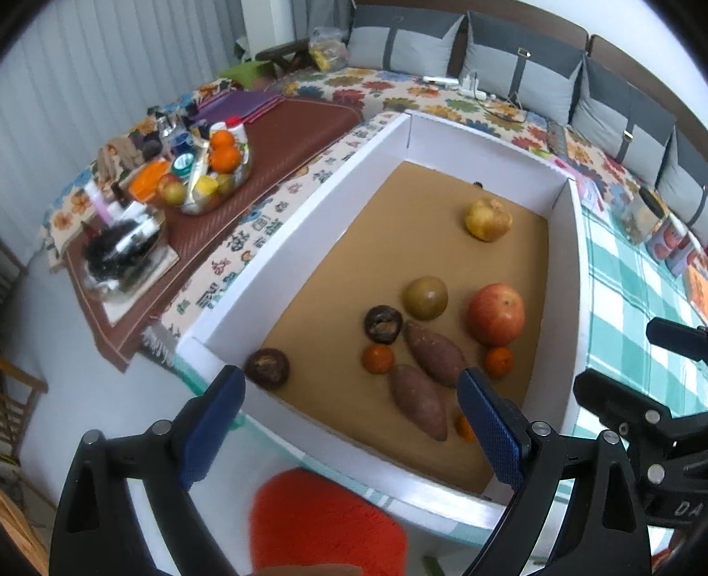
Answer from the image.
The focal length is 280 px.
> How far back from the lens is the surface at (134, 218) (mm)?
468 mm
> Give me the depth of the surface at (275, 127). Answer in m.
0.739 m
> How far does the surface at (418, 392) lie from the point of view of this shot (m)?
0.240 m
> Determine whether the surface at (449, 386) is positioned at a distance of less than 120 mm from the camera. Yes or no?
no
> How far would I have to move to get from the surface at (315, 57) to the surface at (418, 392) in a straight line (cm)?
148.2 cm
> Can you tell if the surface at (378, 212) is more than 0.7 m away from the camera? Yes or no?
no
